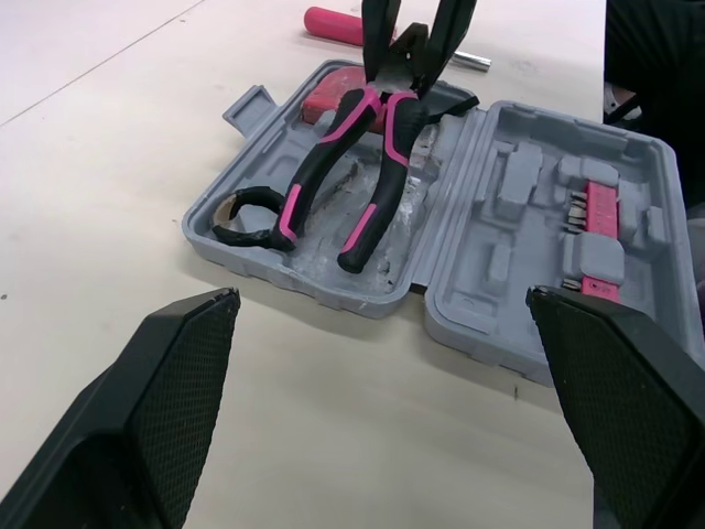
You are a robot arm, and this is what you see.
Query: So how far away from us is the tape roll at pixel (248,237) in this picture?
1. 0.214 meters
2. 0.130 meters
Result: 1
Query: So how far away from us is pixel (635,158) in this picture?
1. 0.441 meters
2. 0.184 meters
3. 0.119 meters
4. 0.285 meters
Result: 4
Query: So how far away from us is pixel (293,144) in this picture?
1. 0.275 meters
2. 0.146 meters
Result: 1
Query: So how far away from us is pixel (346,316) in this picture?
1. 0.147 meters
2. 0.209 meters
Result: 2
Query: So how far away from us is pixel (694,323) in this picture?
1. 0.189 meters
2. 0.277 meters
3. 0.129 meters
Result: 1
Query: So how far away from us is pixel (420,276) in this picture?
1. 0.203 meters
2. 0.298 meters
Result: 1
